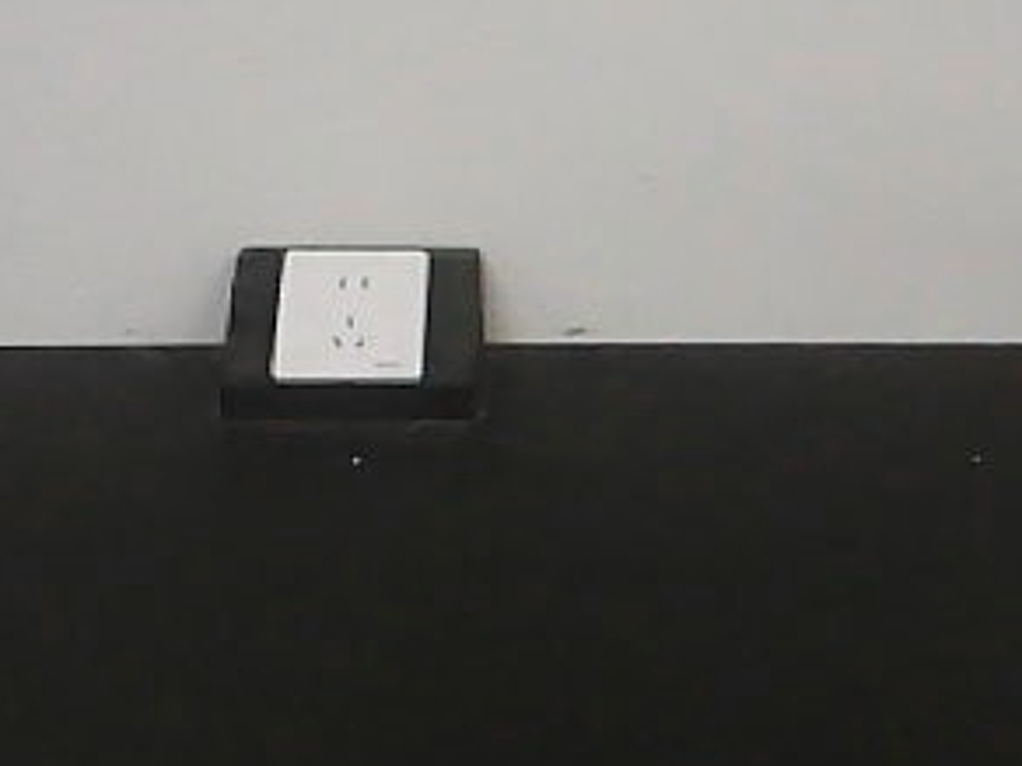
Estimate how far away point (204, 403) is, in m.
1.011
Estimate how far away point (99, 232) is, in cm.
104.2
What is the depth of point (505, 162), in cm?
102.7
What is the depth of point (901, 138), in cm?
102.1
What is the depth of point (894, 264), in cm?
105.4
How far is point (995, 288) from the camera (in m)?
1.059
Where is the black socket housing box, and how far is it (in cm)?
(453, 389), 99.0 cm
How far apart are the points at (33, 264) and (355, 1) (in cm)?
26.3
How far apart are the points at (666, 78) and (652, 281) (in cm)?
13.0
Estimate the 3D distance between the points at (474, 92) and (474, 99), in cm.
0.4
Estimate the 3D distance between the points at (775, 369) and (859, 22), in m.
0.217
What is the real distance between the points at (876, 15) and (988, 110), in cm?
9.0
